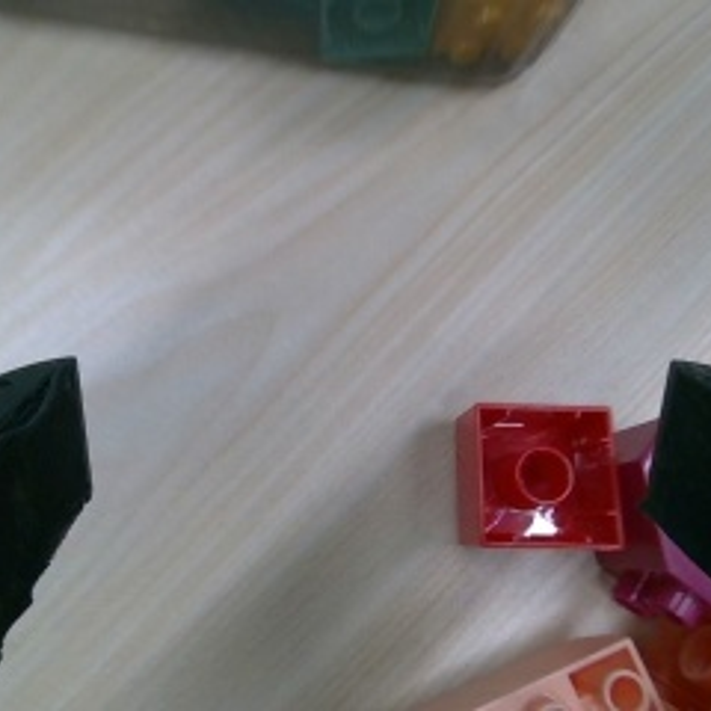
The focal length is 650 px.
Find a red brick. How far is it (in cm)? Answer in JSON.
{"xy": [546, 478], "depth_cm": 14.4}
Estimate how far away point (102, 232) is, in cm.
18.0
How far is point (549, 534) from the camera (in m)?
0.143
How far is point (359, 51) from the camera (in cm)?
18.4
